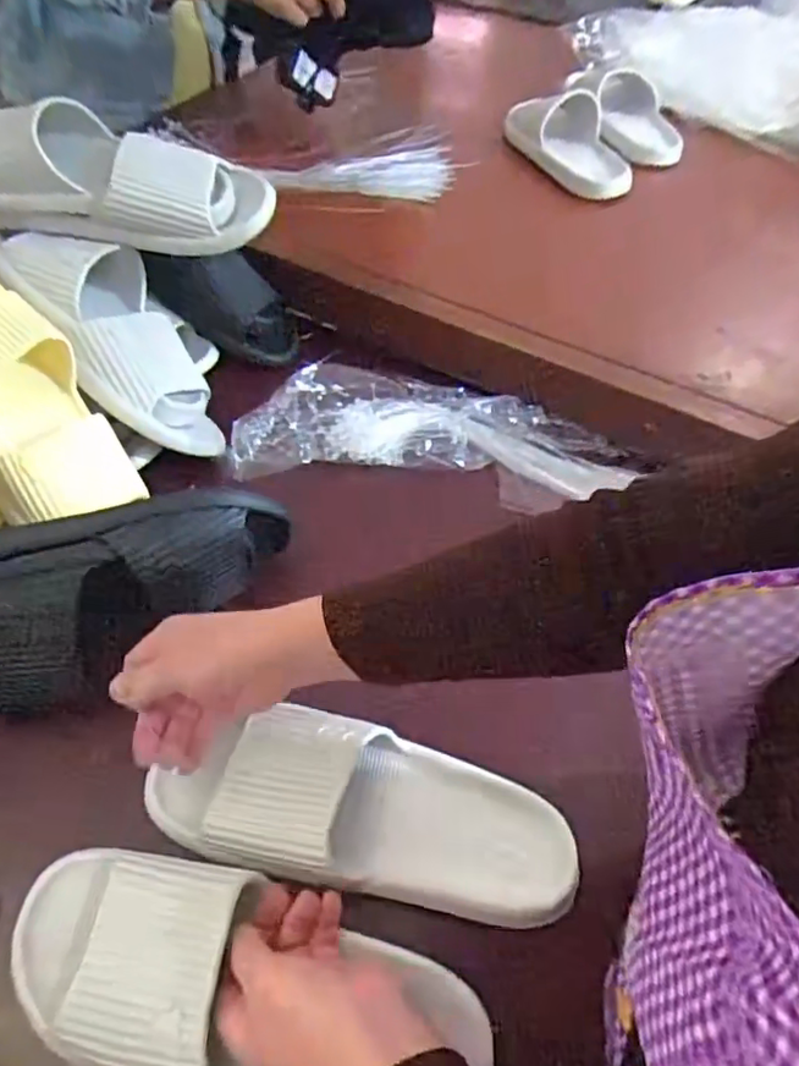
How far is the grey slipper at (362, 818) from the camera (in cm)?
45.8
